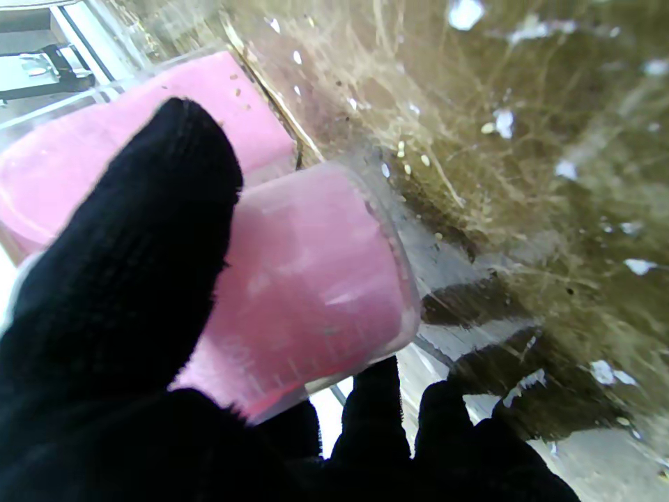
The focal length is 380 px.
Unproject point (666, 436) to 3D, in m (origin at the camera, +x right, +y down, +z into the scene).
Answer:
(0.080, 0.045, 0.086)

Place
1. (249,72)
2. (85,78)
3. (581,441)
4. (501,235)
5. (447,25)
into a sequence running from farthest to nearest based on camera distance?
(85,78) → (249,72) → (581,441) → (501,235) → (447,25)

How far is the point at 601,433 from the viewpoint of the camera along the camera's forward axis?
10.5 cm

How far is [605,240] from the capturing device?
7.1cm

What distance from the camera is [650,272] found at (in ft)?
0.22

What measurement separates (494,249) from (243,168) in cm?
10.7

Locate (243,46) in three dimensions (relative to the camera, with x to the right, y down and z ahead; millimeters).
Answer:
(-37, -85, 160)

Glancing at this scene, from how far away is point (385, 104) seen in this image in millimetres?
105

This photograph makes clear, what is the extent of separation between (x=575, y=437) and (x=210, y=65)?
19.3 centimetres

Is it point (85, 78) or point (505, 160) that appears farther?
point (85, 78)

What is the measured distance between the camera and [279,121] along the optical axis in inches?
6.54

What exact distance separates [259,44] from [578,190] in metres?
0.13

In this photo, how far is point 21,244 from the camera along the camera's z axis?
0.13 metres

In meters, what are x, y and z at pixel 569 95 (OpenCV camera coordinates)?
(0.040, -0.026, 0.063)

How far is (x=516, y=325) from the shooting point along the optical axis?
0.11 meters

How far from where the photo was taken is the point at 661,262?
0.06 metres

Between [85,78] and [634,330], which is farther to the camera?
[85,78]

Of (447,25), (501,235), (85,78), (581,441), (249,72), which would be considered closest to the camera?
(447,25)

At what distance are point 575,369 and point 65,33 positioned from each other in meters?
0.76

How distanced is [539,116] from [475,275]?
0.181ft

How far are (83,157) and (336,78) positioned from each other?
0.09 meters

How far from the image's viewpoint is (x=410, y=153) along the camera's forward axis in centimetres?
10.7

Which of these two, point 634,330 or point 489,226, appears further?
point 489,226
